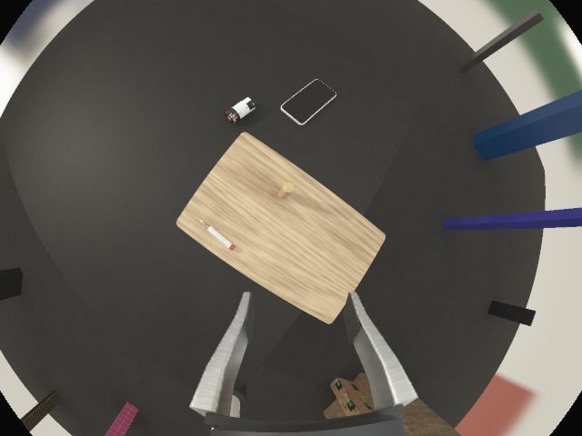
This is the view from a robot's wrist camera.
<question>Give the 3D distance separating the spot at pixel <181, 222> and the cylinder at <286, 190>.
(1) 879 mm
(2) 233 mm
(3) 452 mm</question>
<answer>2</answer>
<question>Is the spot at pixel <445, 236> or the cylinder at <286, 190> the nearer one?
(1) the cylinder at <286, 190>
(2) the spot at pixel <445, 236></question>
<answer>1</answer>
<question>Roughly how far is the marker at <219, 236> from the battery at <240, 110> in the actual scene?
(1) 174 mm
(2) 268 mm
(3) 113 mm</question>
<answer>2</answer>
